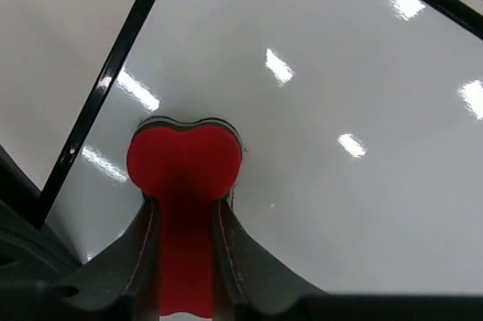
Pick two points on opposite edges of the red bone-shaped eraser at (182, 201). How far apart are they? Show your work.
Real size ≈ 7.1 cm
Opposite edges: (180, 312), (185, 124)
Size in the image = √((185 - 180)² + (312 - 124)²) = 188 px
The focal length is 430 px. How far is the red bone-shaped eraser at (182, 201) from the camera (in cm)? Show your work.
Distance = focal length × real size / size in the image = 430 × 7.1 / 188 = 16.2 cm
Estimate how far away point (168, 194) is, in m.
0.153
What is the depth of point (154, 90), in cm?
15.8
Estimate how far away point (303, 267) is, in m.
0.186
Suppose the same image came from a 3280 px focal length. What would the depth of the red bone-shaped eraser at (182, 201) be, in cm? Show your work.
Distance = focal length × real size / size in the image = 3280 × 7.1 / 188 = 123.9 cm
